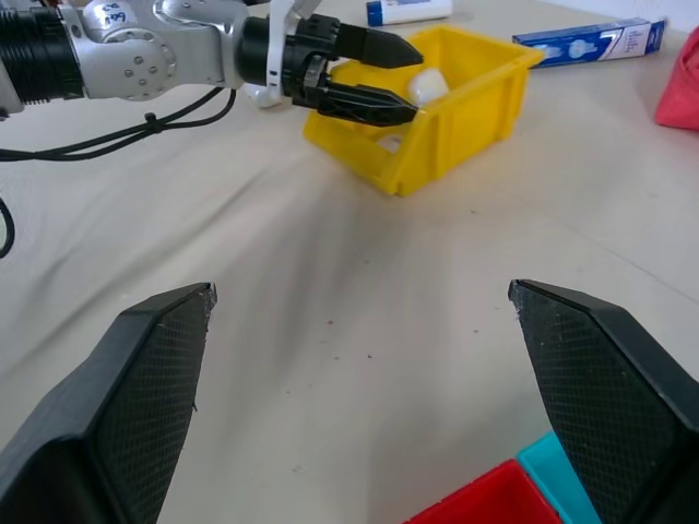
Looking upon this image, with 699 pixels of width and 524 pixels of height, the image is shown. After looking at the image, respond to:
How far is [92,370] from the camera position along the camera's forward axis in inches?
2.43

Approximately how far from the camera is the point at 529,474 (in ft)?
0.562

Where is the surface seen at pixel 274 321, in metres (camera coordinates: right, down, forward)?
(-0.050, 0.043, 0.305)

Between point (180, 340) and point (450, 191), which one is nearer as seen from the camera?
point (180, 340)

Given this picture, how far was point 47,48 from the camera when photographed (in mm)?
265

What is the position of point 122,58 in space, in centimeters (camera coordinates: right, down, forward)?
(-14.9, -13.5, 28.1)

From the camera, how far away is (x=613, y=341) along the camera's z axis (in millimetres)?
66

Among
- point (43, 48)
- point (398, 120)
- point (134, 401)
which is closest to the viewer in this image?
point (134, 401)

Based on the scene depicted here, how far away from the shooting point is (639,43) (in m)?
0.521

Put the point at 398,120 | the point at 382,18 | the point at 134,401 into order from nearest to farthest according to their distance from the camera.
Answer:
the point at 134,401, the point at 398,120, the point at 382,18

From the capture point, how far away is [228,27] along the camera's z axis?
0.307 m

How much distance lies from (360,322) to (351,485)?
0.105 metres

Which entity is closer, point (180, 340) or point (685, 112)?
point (180, 340)

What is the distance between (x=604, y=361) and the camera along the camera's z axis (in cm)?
6.8

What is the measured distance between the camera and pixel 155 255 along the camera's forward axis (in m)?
0.369

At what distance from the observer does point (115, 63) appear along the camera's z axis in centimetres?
28.2

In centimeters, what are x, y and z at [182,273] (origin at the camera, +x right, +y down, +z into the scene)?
(-13.5, 1.1, 35.3)

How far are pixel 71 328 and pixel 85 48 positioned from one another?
0.203 metres

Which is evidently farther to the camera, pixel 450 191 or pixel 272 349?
pixel 450 191

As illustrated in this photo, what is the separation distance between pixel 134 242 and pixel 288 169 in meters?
0.161

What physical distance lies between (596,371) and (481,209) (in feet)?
1.023

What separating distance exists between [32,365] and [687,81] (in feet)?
2.055

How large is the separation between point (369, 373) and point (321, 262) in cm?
10.5
